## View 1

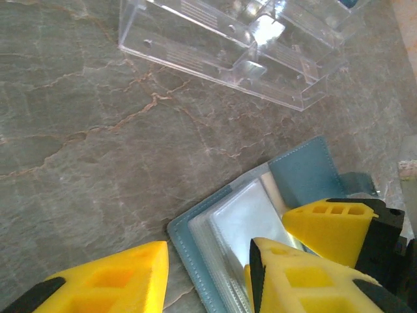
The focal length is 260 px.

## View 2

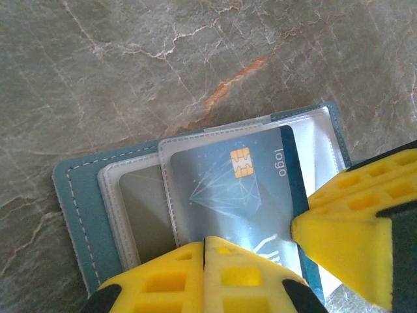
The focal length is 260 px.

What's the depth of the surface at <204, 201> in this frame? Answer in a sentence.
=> Relative to the camera, the surface at <204, 201> sits at a depth of 0.096 m.
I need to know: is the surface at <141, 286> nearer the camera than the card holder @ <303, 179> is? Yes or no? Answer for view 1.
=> Yes
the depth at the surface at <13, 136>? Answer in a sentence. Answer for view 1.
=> The surface at <13, 136> appears at a camera distance of 0.125 m.
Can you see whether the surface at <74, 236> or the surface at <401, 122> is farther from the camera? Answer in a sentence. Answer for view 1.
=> Comparing the surface at <74, 236> with the surface at <401, 122>, the object at greater depth is the surface at <401, 122>.
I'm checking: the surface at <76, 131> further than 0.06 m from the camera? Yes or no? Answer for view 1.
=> Yes
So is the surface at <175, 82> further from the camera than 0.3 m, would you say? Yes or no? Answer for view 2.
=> No
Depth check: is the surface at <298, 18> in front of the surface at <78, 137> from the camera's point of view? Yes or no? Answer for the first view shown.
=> No
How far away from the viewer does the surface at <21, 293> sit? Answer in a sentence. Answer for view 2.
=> Measured from the camera, the surface at <21, 293> is 0.075 m away.
